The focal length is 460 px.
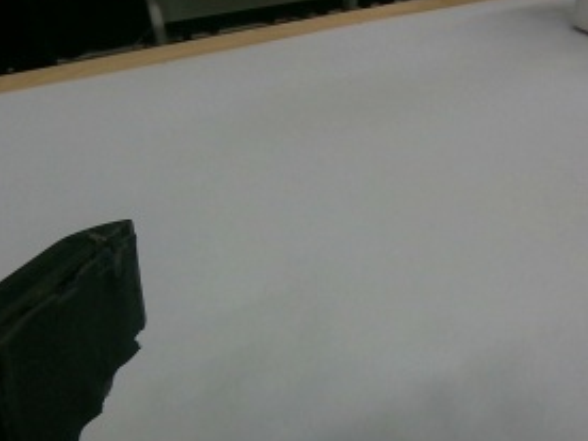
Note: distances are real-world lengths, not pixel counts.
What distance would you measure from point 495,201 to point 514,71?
18.1 centimetres

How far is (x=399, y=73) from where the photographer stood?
37.7 centimetres

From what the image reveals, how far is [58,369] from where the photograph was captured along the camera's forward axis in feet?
0.221

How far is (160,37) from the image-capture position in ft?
5.457

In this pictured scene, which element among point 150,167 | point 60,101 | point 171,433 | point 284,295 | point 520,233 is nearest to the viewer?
point 171,433

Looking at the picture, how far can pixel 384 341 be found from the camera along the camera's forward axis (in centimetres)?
18.4

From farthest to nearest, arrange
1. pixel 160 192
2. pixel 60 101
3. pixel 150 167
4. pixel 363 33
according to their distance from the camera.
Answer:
pixel 363 33, pixel 60 101, pixel 150 167, pixel 160 192

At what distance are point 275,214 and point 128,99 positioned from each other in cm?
18.5

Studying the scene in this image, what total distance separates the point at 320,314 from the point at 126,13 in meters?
1.991

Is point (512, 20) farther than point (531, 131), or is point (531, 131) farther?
point (512, 20)

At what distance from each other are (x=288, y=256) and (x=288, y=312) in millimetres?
34

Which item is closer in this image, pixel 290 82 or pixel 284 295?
pixel 284 295

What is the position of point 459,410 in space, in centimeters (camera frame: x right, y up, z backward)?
(5.9, -6.8, -16.1)

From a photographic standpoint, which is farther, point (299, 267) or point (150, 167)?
point (150, 167)

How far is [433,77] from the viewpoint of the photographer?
367mm

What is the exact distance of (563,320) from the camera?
0.186 m

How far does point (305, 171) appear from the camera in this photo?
0.277m

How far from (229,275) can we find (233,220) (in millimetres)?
39

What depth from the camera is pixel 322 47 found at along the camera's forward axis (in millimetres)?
424

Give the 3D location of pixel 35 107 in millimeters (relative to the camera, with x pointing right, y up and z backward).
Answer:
(-192, 84, -358)

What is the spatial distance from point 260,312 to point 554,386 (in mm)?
119

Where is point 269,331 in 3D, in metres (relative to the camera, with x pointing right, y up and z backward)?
(-0.010, -0.046, -0.192)

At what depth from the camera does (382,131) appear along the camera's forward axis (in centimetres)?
30.8
